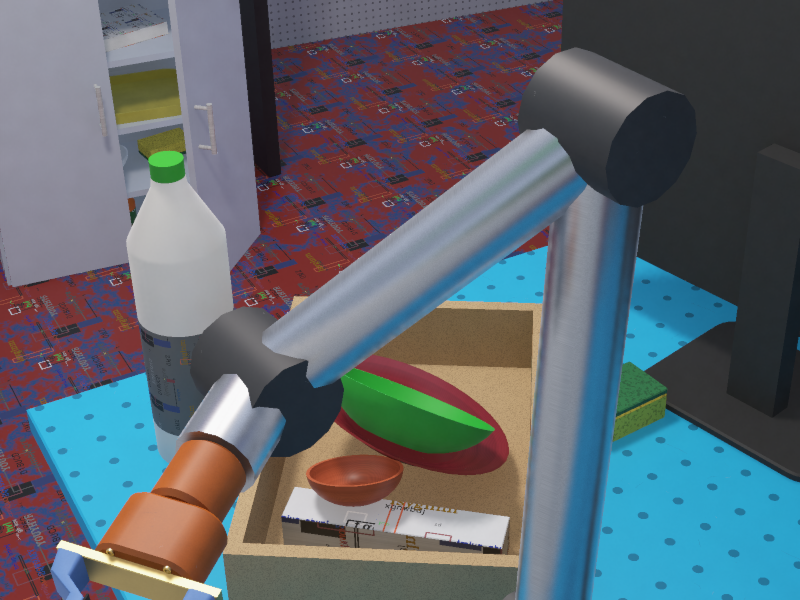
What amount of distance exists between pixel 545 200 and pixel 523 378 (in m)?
0.700

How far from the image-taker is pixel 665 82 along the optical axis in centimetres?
134.8

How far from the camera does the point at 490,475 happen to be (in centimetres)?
132.6

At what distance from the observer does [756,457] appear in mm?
1335

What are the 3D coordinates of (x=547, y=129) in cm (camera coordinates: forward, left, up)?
(76.1, -7.9, 9.2)

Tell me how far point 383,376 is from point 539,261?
34.9cm

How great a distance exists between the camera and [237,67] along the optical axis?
2798mm

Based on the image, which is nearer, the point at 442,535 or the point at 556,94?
the point at 556,94

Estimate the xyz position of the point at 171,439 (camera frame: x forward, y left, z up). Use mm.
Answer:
(1334, 216, -132)

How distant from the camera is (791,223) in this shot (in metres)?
1.264

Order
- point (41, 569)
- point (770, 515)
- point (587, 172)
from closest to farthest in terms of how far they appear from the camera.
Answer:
point (587, 172) < point (770, 515) < point (41, 569)

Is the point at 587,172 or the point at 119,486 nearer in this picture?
the point at 587,172

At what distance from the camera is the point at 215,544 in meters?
0.759

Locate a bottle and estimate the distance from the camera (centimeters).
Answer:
(175,290), 123.5 centimeters

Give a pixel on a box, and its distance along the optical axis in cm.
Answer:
(391,526), 121.6 cm

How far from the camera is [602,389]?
0.834m

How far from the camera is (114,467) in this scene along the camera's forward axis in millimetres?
1354

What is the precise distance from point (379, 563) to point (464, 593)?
0.243ft
